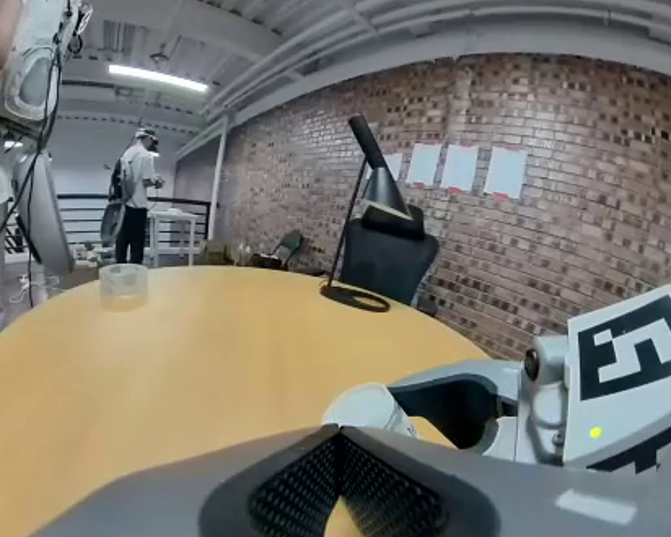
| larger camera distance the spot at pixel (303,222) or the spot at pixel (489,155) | spot at pixel (303,222) |
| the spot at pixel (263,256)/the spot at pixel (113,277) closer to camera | spot at pixel (113,277) |
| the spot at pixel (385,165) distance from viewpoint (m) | 0.67 |
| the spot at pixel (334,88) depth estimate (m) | 2.38 |
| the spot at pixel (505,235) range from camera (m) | 1.30 |
